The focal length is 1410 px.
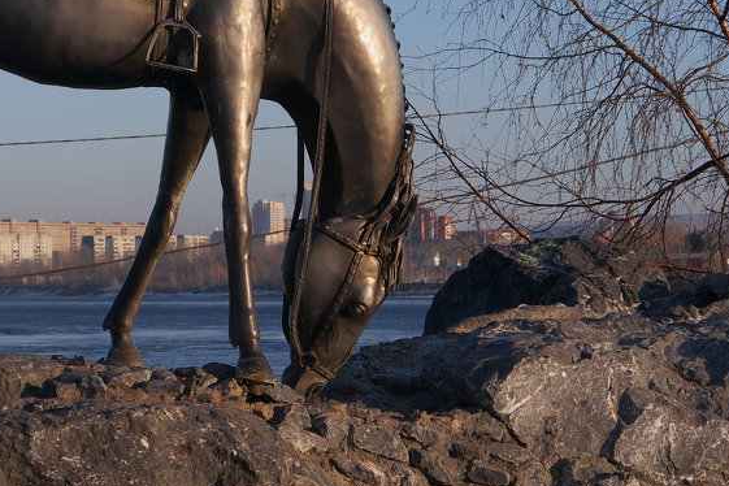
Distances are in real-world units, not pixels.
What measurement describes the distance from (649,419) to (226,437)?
1825 millimetres

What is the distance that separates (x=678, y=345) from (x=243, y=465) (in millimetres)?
2200

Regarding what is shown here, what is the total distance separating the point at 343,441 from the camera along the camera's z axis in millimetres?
4734

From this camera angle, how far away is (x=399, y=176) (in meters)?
5.41

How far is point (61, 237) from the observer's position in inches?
1717

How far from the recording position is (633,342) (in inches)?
219

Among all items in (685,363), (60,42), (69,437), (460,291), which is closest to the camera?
(69,437)

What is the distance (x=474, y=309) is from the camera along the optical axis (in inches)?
316

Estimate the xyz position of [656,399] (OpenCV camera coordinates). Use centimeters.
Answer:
(106, 57, 534)

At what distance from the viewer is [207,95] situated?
484 cm

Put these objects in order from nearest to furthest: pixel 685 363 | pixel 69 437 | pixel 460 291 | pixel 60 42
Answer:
1. pixel 69 437
2. pixel 60 42
3. pixel 685 363
4. pixel 460 291

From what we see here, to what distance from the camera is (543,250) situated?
26.6 feet

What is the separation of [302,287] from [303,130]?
0.60 meters

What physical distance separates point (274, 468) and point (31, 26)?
67.0 inches

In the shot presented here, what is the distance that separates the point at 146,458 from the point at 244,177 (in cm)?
123

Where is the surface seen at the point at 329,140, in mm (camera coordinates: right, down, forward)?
(-133, -387, 5348)

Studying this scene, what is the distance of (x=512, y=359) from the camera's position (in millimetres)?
5172

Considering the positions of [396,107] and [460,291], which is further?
[460,291]

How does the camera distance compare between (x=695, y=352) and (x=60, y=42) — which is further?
(x=695, y=352)

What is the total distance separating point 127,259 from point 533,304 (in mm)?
2449

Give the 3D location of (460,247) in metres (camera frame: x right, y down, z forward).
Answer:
(0.55, 0.02, 8.25)

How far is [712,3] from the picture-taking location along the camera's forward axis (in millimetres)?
7549

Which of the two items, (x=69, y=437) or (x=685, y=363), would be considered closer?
(x=69, y=437)
